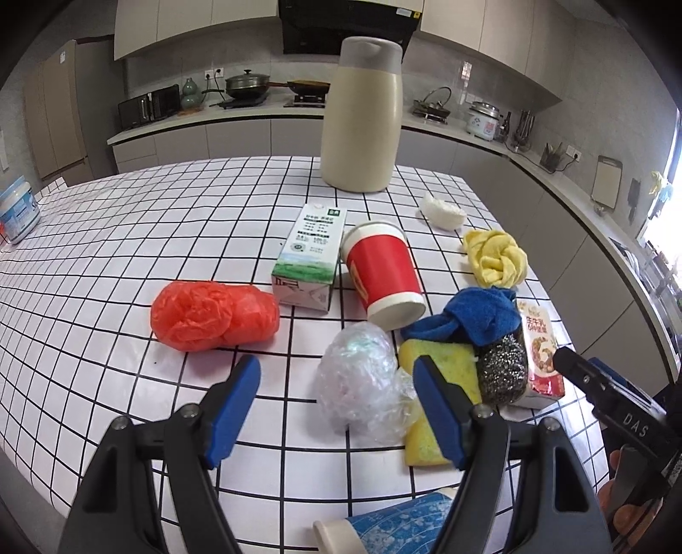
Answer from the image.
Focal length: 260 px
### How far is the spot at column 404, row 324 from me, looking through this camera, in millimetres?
Roughly 218 millimetres from the viewpoint.

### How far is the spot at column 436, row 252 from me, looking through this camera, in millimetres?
Roughly 312 millimetres from the viewpoint.

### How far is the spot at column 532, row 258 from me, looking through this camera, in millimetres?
Roughly 1251 millimetres from the viewpoint.

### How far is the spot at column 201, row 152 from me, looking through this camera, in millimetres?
Roughly 1380 millimetres from the viewpoint.

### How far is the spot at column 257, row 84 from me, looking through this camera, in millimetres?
Roughly 1265 millimetres from the viewpoint.

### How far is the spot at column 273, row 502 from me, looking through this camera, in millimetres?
Roughly 124 millimetres from the viewpoint.

